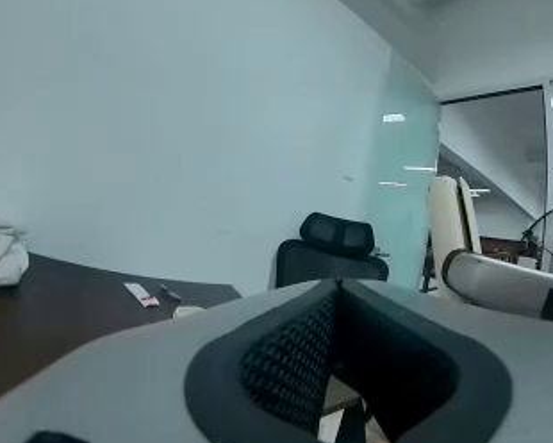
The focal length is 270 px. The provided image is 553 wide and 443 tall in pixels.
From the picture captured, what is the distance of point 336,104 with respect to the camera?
1.58 m

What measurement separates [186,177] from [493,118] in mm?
4237

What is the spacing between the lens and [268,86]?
134.0cm

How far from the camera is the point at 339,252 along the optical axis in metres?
1.41

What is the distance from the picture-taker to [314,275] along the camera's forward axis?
1.42 m

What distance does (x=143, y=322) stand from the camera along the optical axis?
2.707 ft

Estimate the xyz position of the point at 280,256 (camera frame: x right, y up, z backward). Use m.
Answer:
(0.022, -0.184, -1.469)

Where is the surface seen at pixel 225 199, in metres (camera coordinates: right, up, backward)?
(-0.247, 0.104, -1.332)

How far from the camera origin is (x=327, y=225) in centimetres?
144.8

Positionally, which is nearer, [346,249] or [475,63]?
[346,249]

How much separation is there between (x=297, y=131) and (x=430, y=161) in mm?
1396

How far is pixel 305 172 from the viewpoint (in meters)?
1.53

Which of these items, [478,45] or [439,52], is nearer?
[478,45]

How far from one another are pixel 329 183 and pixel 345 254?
47.3 centimetres

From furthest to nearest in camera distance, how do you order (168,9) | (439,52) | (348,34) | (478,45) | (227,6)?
(439,52) > (478,45) > (348,34) > (227,6) > (168,9)

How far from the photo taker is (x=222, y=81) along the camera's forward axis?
1.22 metres

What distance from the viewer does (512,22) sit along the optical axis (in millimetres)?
1469

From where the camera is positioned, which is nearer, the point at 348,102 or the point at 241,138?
the point at 241,138

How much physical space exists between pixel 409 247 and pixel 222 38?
6.684ft

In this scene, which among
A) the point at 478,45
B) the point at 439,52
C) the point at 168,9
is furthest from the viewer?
the point at 439,52

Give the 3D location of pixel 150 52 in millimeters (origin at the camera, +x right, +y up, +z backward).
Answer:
(-603, 713, -1043)

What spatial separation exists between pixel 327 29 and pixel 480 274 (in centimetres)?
186.5

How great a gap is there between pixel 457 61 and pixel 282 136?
86.32 inches
